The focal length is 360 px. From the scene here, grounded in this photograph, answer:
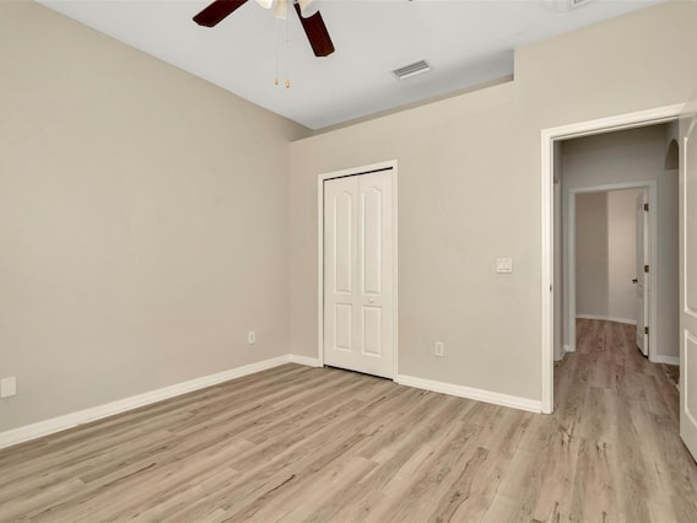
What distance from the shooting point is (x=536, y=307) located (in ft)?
9.38

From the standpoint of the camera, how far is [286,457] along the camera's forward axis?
2255 millimetres

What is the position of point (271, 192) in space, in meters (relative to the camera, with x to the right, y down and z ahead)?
(-0.92, -0.84, 4.36)

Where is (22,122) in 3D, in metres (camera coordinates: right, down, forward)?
(-2.26, -0.97, 2.57)

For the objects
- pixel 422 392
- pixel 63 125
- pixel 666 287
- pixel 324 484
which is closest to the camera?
pixel 324 484

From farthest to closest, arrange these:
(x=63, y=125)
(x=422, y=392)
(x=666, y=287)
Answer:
(x=666, y=287) > (x=422, y=392) > (x=63, y=125)

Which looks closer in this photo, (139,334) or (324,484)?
(324,484)

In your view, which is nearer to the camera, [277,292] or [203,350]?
[203,350]

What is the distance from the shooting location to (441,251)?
3.38 m

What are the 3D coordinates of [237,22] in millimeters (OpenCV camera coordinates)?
(-850, -1837, 2785)

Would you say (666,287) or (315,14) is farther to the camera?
(666,287)

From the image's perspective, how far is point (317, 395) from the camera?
10.9 ft

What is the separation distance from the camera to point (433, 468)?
6.86ft

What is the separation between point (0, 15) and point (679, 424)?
555 cm

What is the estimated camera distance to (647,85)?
8.06 feet

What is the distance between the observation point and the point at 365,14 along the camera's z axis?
8.65 feet

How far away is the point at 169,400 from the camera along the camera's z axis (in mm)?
3258

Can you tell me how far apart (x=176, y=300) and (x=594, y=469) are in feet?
11.3

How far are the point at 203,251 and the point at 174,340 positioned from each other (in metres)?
0.89

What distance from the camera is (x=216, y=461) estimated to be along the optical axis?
2.23m

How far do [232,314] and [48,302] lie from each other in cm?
156

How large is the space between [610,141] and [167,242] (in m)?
5.49

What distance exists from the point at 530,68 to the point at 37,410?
4.56 meters
